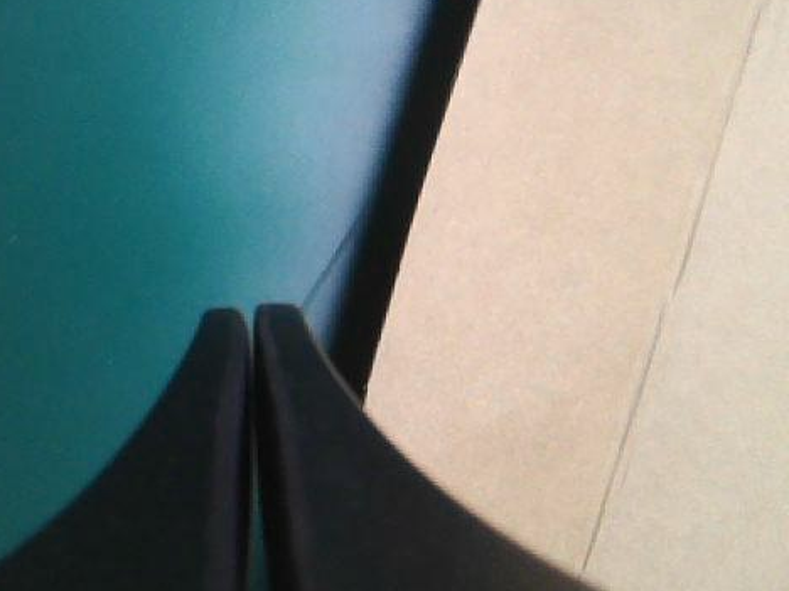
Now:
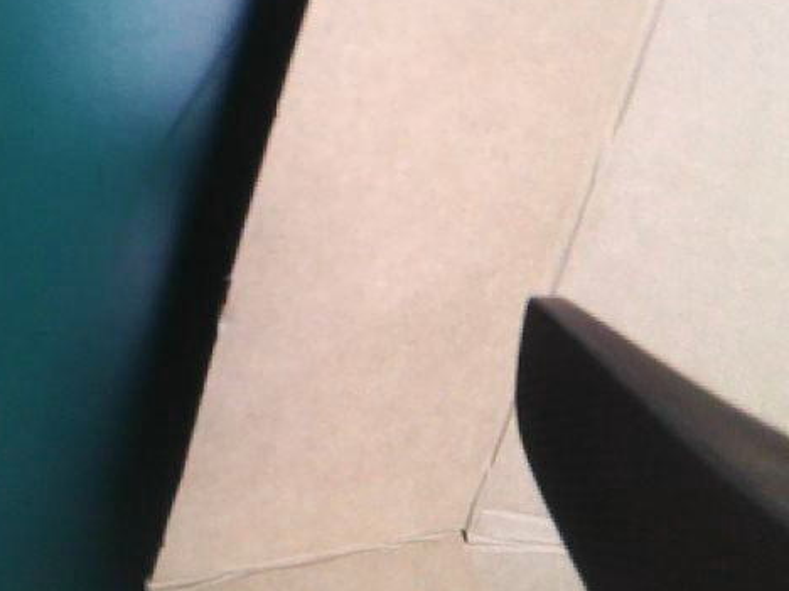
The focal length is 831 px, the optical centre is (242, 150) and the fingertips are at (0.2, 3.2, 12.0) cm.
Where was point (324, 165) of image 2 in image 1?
[436, 307]
